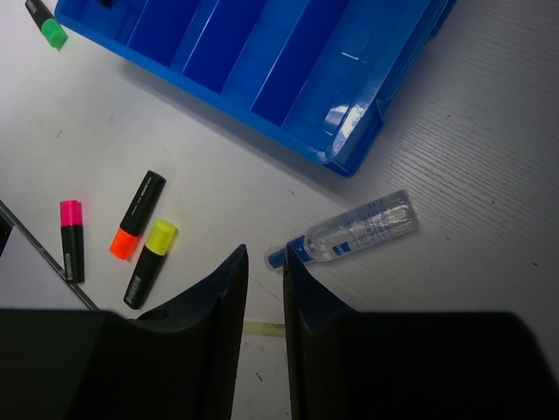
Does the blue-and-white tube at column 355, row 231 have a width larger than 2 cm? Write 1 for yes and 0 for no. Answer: 1
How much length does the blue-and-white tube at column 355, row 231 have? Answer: approx. 13.3 cm
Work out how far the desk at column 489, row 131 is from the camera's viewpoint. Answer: approx. 26.1 cm
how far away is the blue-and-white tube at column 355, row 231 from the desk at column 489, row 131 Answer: approx. 12.8 cm
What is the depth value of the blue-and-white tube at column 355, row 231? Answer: approx. 26.7 cm
